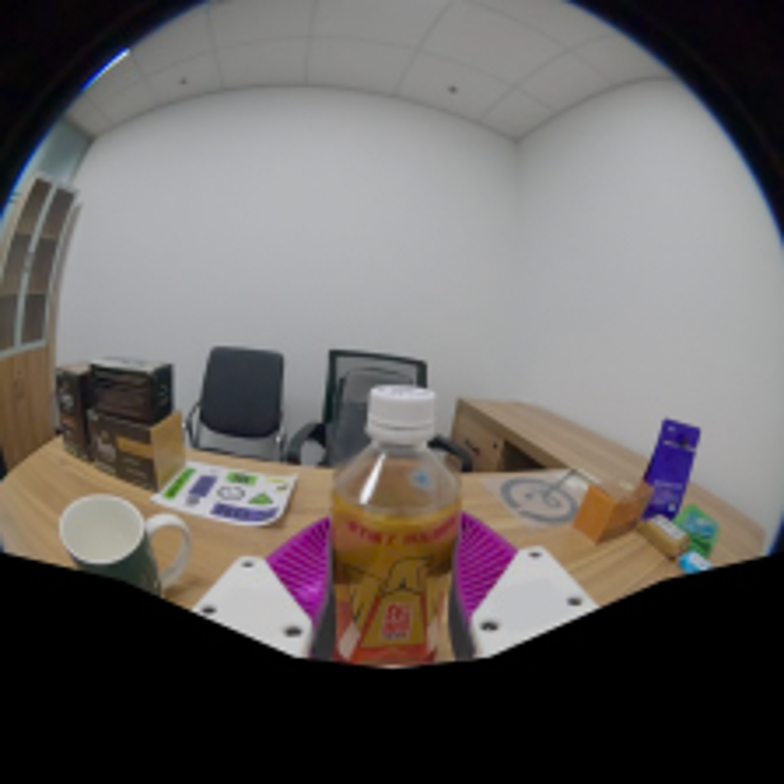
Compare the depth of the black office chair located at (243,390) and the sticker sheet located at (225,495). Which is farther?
the black office chair
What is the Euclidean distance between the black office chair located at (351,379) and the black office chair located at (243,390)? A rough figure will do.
~513 millimeters
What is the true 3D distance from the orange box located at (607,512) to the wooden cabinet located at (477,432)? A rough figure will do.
~850 millimeters
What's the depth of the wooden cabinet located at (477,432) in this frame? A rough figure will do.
~1186 millimeters
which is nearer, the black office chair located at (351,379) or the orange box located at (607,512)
the orange box
